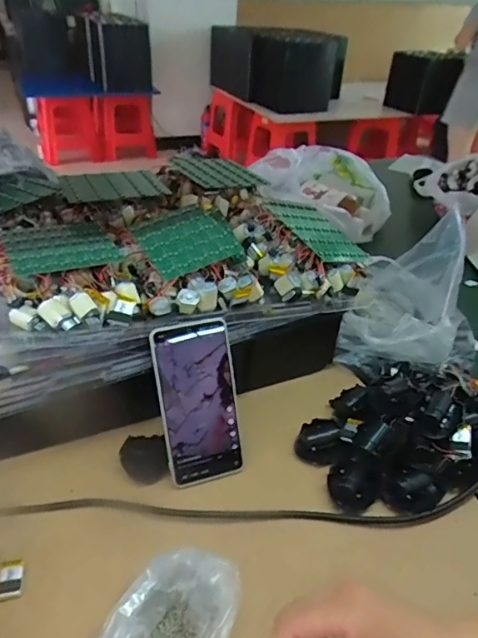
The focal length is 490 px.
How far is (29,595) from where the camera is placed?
0.43m

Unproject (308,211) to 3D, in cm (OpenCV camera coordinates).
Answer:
(9.2, -14.2, 65.0)

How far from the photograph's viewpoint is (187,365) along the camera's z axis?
1.625 feet

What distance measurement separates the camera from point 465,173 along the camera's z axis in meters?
1.24

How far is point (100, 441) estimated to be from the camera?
552mm

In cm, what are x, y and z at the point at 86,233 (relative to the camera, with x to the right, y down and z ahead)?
(-17.6, -9.9, 56.9)

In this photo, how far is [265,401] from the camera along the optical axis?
63.3 centimetres

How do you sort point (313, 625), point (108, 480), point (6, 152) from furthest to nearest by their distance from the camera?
point (6, 152) → point (108, 480) → point (313, 625)

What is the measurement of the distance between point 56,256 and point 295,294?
0.25m

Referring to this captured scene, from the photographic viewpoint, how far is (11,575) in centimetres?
42.2

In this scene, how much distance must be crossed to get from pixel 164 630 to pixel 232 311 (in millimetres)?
294

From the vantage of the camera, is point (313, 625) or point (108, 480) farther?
point (108, 480)

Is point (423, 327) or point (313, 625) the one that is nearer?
point (313, 625)

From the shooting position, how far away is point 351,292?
1.938 ft

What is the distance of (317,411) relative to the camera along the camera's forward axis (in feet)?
2.05

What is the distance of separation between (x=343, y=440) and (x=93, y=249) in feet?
1.13

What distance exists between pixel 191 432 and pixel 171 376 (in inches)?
2.50

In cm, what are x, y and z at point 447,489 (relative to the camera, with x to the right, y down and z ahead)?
(21.7, 17.7, 51.2)

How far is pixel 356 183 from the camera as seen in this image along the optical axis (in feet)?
4.12

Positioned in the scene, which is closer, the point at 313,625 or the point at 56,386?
the point at 313,625

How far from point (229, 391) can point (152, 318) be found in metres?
0.11

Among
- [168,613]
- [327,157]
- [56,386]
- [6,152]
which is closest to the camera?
[168,613]

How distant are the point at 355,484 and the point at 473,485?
130 mm
